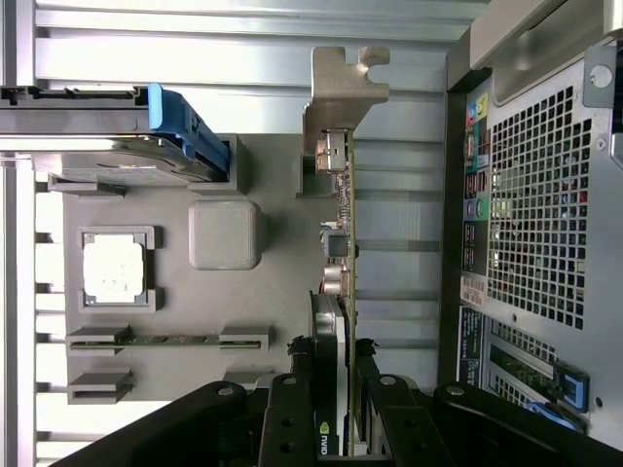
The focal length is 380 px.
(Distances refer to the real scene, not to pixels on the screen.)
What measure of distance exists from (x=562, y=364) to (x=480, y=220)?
11.1 centimetres

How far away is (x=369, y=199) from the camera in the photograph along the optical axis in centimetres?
30.4

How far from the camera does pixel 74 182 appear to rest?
0.256m

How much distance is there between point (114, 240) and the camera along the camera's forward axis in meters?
0.280

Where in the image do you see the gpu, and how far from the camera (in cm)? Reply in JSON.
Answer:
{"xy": [338, 244], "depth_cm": 15.3}

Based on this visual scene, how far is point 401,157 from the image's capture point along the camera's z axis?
303 millimetres

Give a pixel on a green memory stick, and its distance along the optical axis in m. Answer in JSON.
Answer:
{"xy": [164, 340], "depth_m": 0.287}

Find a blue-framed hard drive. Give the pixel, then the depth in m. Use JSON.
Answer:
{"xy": [185, 130], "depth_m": 0.153}

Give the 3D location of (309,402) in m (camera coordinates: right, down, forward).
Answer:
(0.000, 0.041, 0.095)

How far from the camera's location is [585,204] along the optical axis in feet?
0.538

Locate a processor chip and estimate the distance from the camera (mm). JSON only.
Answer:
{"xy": [114, 269], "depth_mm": 280}

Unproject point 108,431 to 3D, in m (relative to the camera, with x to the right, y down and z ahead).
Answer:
(-0.164, 0.157, 0.307)

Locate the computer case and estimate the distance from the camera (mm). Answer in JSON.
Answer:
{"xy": [544, 196], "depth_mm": 192}

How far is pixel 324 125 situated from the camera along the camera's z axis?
139mm

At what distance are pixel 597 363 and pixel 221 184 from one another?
0.731 ft

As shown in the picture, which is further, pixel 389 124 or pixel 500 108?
pixel 389 124

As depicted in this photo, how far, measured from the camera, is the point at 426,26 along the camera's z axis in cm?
29.9

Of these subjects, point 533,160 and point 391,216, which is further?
point 391,216

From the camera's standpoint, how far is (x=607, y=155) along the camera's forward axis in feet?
0.501

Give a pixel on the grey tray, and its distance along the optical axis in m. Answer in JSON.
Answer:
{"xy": [273, 196], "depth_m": 0.296}

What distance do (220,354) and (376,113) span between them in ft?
0.738

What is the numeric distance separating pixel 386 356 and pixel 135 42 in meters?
0.318

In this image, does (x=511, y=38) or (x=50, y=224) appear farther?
(x=50, y=224)
